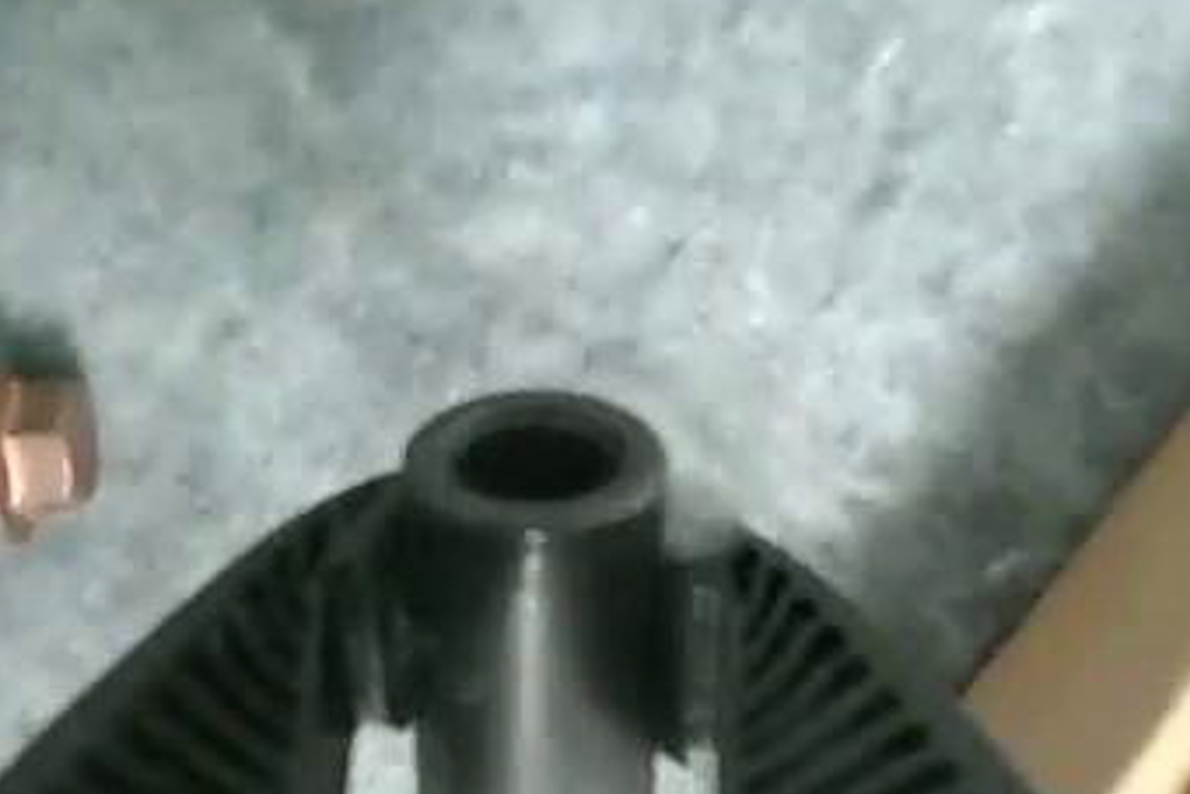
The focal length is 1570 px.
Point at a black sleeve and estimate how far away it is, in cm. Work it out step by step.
Pixel: (530, 708)
Opposite edges: (382, 667), (671, 645)
Span in the image = sqrt((671 - 382)^2 + (667 - 645)^2) = 290 px
True span ≈ 2.2 cm
Depth = focal length * true span / span in the image = 1570 * 2.2 / 290 = 11.9 cm
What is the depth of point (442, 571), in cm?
11.4
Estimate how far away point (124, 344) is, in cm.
18.3
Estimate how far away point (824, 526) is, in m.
0.20
